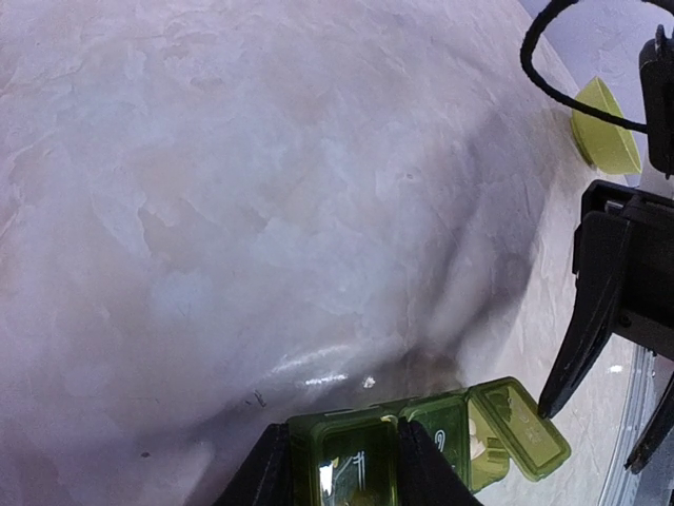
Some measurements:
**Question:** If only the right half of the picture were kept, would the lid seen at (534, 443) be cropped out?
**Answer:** no

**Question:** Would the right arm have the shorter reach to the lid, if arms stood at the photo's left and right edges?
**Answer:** yes

